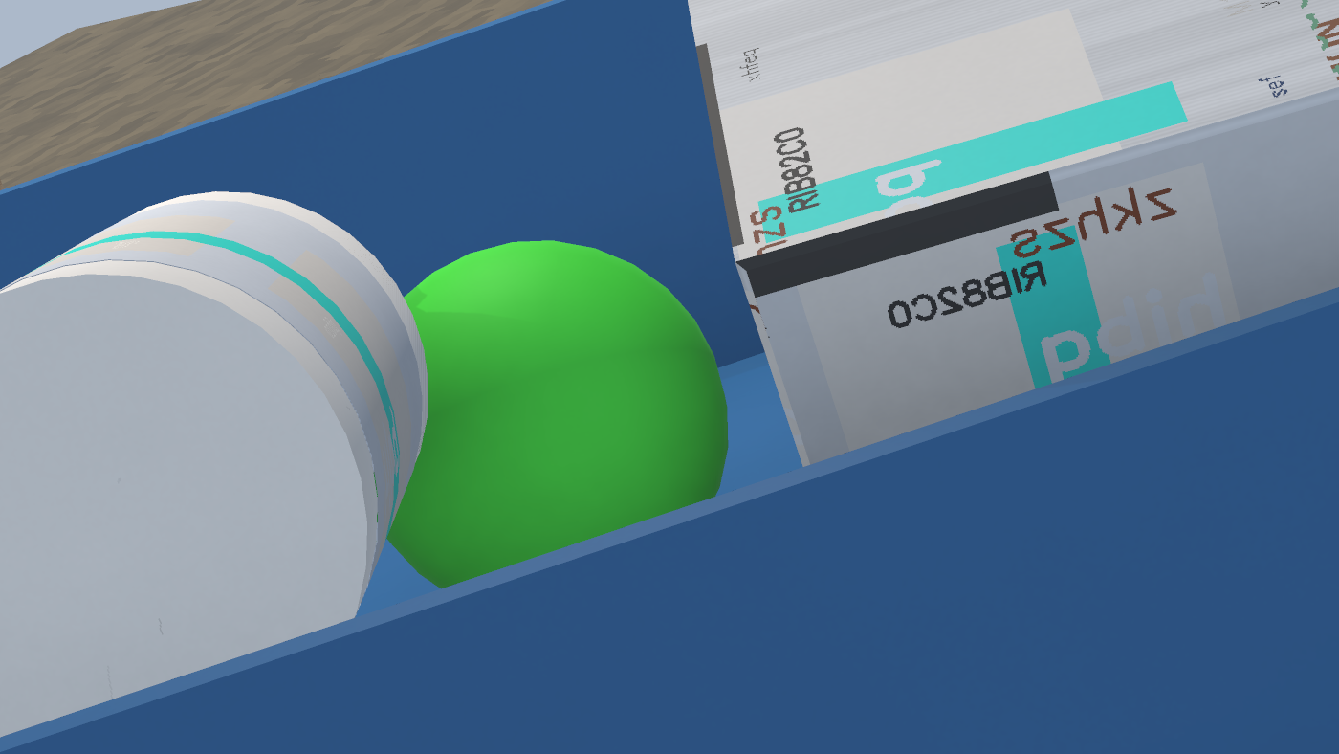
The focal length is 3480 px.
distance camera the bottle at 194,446 Roughly 0.37m.
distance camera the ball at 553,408 Roughly 0.50m.
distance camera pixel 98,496 Roughly 0.37m.
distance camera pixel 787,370 Roughly 0.33m.
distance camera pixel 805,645 Roughly 0.33m.
